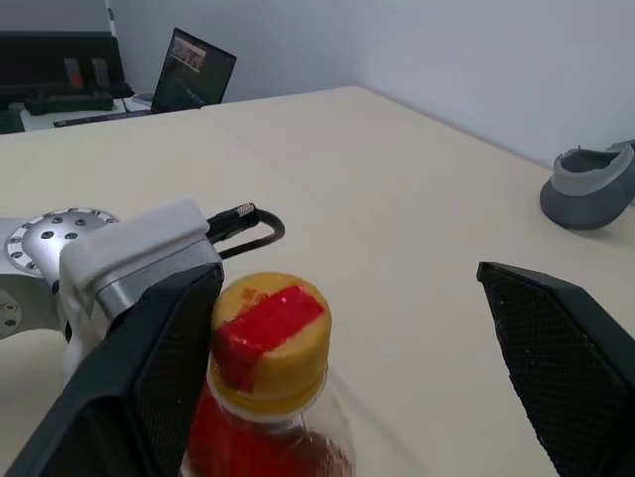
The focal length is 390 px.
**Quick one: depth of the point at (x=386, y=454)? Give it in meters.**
0.241m.

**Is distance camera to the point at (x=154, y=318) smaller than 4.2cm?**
No.

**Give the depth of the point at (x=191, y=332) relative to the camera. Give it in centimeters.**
7.6cm.

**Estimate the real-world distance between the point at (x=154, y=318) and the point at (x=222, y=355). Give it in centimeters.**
2.3cm.

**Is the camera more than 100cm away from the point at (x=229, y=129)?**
No.

